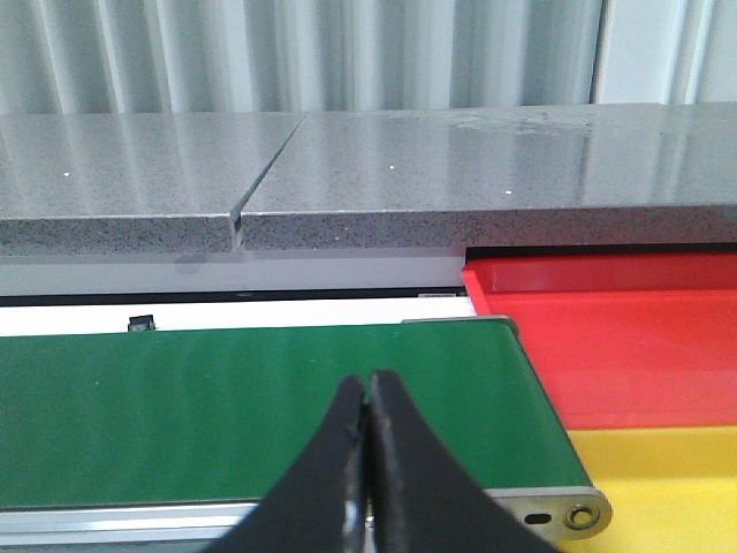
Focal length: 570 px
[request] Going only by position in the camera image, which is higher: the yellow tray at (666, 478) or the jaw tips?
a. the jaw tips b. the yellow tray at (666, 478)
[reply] a
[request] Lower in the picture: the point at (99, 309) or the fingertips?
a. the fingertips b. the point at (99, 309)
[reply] a
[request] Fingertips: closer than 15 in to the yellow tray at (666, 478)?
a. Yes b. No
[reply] a
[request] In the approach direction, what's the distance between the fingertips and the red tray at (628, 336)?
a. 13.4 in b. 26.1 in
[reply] a
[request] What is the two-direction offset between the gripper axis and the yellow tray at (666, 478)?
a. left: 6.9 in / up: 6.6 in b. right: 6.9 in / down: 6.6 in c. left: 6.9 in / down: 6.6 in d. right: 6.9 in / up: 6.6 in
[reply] b
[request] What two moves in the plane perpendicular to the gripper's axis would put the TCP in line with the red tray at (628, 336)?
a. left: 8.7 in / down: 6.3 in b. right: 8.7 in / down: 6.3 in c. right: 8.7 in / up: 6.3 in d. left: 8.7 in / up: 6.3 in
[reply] b
